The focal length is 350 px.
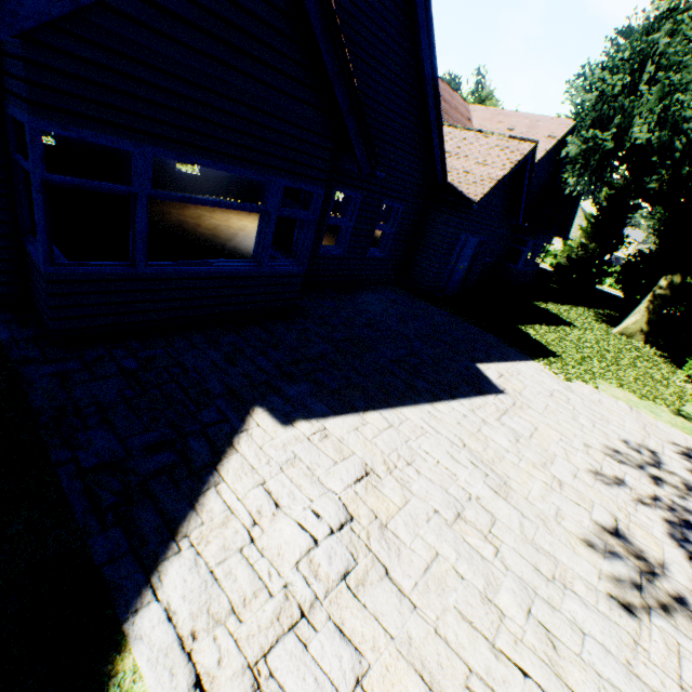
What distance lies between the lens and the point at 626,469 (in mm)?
5766

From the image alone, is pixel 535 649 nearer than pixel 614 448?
Yes

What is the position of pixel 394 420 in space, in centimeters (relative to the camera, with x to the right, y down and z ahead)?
(71, 110, 513)

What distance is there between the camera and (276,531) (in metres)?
3.13

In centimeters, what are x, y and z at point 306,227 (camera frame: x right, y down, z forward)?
(-77, -230, 671)

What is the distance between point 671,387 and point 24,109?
50.1 feet

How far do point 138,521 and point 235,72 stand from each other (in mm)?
5190

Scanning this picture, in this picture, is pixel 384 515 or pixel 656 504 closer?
pixel 384 515

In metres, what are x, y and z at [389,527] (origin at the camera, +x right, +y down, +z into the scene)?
(0.44, 1.84, 3.51)

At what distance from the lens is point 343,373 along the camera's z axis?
5.89 metres

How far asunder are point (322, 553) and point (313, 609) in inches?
17.8

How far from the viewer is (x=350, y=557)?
3.12 metres

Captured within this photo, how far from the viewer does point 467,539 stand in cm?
365

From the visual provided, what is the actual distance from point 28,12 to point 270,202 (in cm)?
329

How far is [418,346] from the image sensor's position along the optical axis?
25.8ft

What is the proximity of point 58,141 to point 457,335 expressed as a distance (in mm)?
14463

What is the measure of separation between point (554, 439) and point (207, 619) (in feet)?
18.9

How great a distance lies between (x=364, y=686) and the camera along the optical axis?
2.36m

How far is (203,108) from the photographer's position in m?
4.38

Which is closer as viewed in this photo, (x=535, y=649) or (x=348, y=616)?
(x=348, y=616)

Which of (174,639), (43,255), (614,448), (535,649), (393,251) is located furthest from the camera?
(393,251)

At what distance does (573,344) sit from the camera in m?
11.8

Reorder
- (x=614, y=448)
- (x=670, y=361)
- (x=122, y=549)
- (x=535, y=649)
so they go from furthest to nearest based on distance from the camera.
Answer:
(x=670, y=361)
(x=614, y=448)
(x=535, y=649)
(x=122, y=549)
